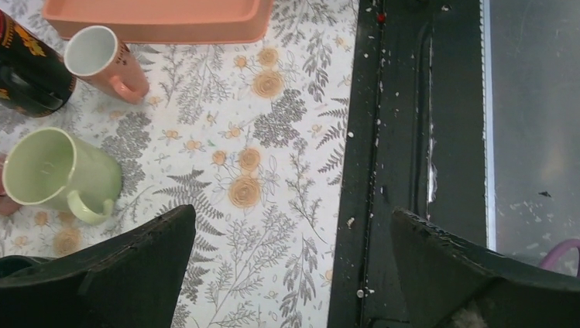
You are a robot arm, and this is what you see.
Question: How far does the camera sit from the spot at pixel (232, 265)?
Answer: Approx. 376 millimetres

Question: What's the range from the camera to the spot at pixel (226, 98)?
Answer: Approx. 445 millimetres

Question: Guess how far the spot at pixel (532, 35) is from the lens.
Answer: Approx. 398 millimetres

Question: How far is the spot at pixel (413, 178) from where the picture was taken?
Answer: Approx. 370 millimetres

